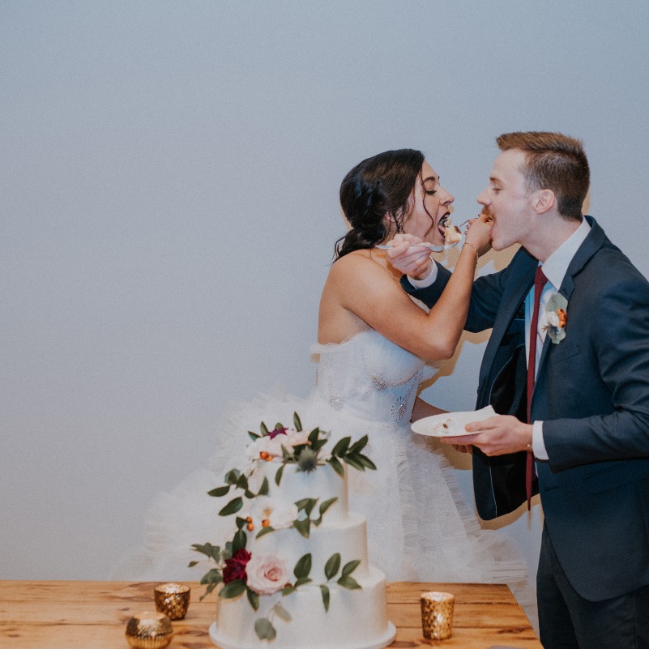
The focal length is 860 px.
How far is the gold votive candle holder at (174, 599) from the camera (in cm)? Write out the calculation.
Edge pixels: (172, 582), (172, 620)
Actual size: about 9.8 cm
Size in pixels = 620 - 582 = 38 px
Distance from the camera = focal length * actual size / size in pixels = 860 * 9.8 / 38 = 221.8 cm
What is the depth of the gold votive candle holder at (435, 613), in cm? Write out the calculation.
Edge pixels: (437, 591), (437, 640)
Actual size: about 11.9 cm
Size in pixels = 640 - 591 = 49 px
Distance from the camera = focal length * actual size / size in pixels = 860 * 11.9 / 49 = 208.9 cm
